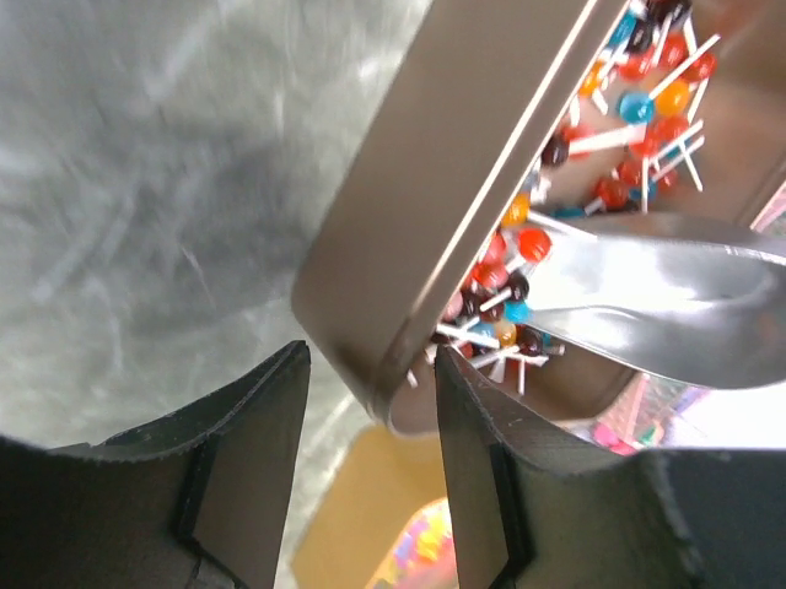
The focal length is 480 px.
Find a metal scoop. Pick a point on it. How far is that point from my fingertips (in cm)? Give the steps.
Where the fingertips would meet: at (372, 354), depth ≈ 14.9 cm
Metal scoop: at (676, 297), depth ≈ 21.9 cm
Ahead = object depth - fingertip depth = 21.9 - 14.9 = 7.0 cm
Right of the fingertips ≈ 13.7 cm
Down from the fingertips ≈ -1.8 cm
Straight-line distance = sqrt(ahead^2 + right^2 + down^2) = sqrt(7.0^2 + 13.7^2 + (-1.8)^2) = 15.5 cm
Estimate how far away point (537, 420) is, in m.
0.089
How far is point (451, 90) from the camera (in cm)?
13.0
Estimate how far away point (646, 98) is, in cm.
20.4
